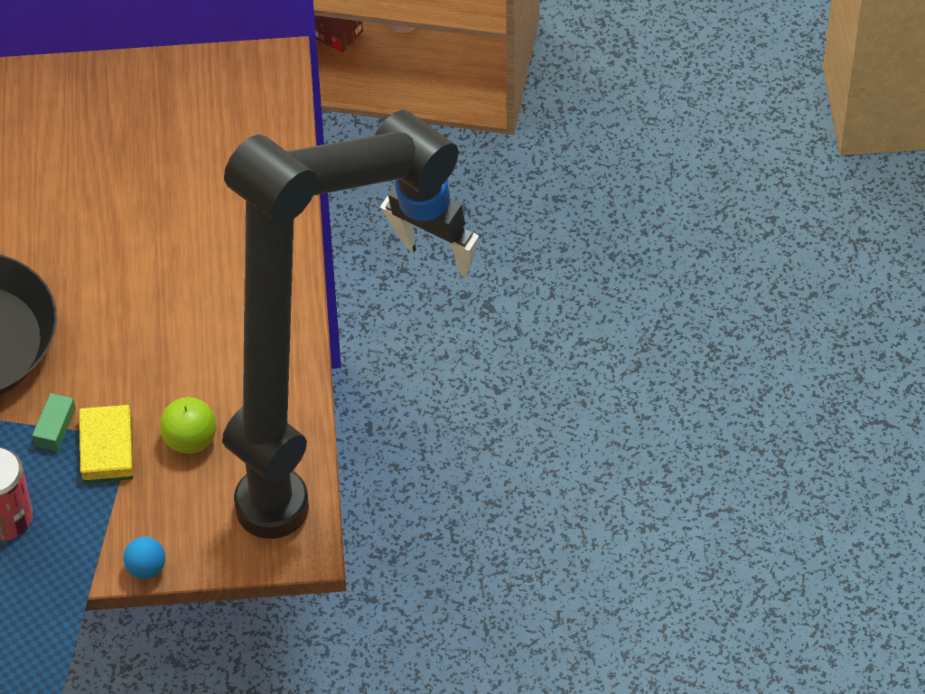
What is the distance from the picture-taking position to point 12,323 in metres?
4.050

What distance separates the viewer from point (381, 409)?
495.4 centimetres

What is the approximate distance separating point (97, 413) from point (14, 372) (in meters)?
0.145

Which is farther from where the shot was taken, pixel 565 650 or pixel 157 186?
pixel 565 650

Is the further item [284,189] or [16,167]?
[16,167]

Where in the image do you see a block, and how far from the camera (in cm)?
[53, 422], 392.9 cm

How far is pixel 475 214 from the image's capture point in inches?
204.32

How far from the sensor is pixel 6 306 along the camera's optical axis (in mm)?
4067

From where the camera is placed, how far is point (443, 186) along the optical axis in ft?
11.945

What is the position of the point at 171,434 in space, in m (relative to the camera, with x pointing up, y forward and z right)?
(-0.111, 3.886, -0.370)

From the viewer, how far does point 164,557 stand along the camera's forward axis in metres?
3.802

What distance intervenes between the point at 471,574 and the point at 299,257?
2.758ft

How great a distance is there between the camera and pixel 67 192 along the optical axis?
4.187 meters

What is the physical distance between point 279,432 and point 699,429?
1356 millimetres

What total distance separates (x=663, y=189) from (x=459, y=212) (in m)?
1.574

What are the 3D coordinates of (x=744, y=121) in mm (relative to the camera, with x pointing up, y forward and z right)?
(391, 5304, 490)

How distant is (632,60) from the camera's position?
17.680 feet

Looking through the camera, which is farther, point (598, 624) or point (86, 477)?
point (598, 624)

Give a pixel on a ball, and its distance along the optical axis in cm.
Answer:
(144, 558), 378.0 cm
